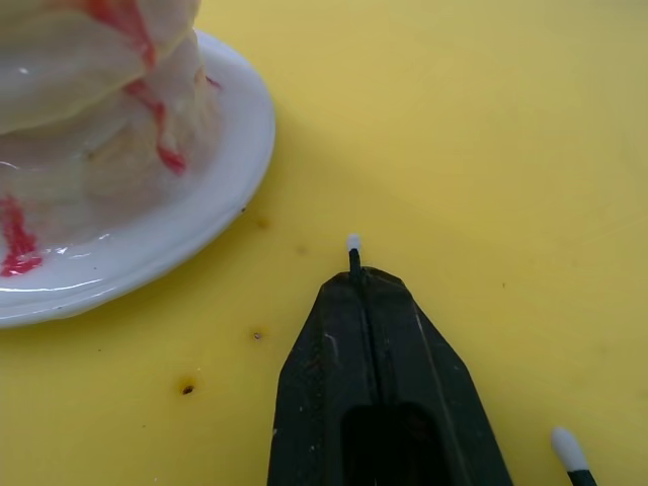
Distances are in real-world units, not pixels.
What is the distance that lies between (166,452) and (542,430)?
0.082 metres

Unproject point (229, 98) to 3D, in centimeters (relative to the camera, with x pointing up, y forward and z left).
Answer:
(4.3, 11.9, 2.8)

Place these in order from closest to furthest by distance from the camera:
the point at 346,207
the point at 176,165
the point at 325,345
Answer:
the point at 325,345 < the point at 176,165 < the point at 346,207

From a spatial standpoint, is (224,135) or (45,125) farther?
(224,135)

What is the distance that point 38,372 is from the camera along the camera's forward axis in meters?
0.088

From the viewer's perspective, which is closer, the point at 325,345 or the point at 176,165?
the point at 325,345

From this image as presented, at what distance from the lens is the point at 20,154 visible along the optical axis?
0.231 feet

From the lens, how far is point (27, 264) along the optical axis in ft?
0.279

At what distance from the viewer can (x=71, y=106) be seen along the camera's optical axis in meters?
0.068

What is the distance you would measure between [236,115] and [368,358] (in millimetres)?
82

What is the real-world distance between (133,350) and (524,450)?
9.1 centimetres

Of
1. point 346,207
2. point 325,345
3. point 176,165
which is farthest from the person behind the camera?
point 346,207

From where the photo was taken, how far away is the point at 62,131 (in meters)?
0.071

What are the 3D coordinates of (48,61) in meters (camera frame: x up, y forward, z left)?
(0.029, 0.062, 0.043)

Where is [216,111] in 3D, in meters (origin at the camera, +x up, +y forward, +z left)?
(0.037, 0.112, 0.029)

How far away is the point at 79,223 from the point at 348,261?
0.215ft

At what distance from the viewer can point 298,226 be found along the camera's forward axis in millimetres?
116

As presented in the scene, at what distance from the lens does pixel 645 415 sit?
0.093 meters

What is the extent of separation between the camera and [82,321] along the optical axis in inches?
3.78

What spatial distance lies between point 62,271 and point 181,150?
3.8 cm

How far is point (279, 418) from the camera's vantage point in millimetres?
60

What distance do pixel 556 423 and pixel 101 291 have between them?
106 millimetres

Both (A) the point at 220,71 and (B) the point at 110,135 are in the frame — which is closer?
(B) the point at 110,135
